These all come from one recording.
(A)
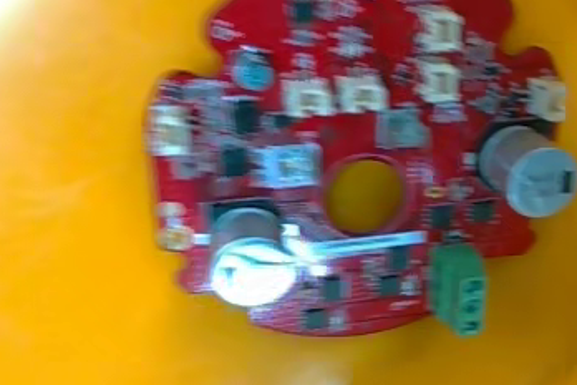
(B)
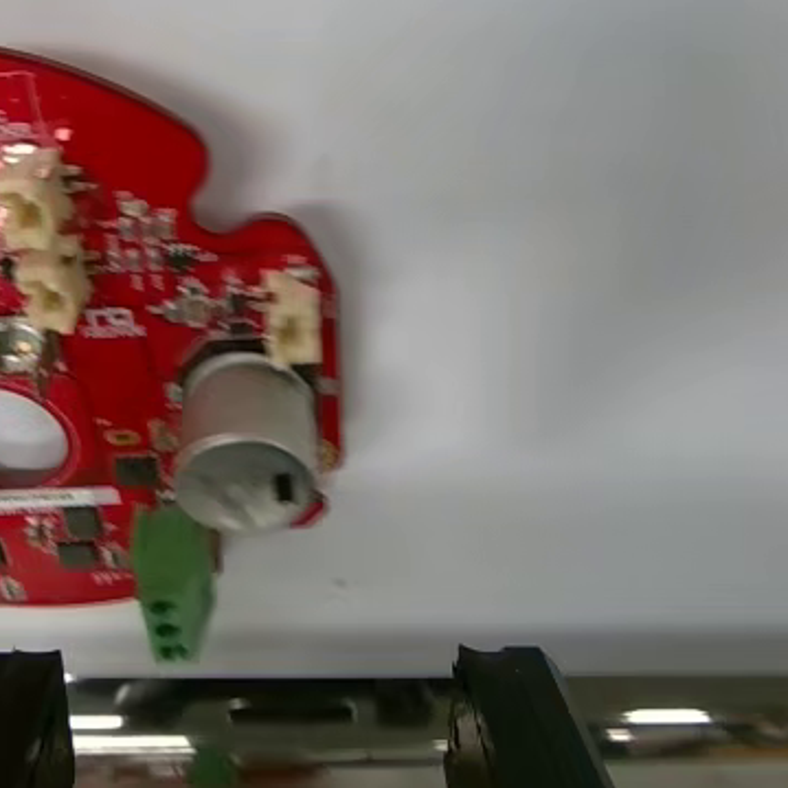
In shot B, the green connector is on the left.
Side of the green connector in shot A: right.
